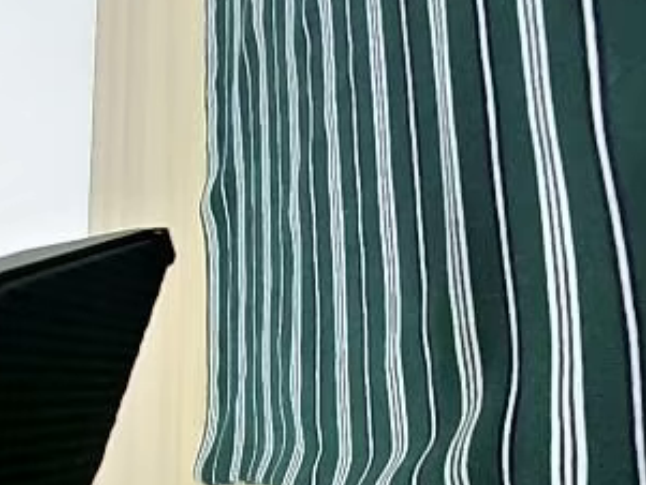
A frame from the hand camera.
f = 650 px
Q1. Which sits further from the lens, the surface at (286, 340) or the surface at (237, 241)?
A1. Between the surface at (237, 241) and the surface at (286, 340), the more distant from the lens is the surface at (237, 241).

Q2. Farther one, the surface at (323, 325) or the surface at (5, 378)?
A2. Between the surface at (323, 325) and the surface at (5, 378), the more distant from the lens is the surface at (323, 325).

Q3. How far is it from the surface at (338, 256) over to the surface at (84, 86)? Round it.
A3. Measured in 3D, the distance from the surface at (338, 256) to the surface at (84, 86) is 25 inches.

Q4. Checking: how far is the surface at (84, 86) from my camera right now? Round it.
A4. Looking through the camera, the surface at (84, 86) is about 31 inches away.

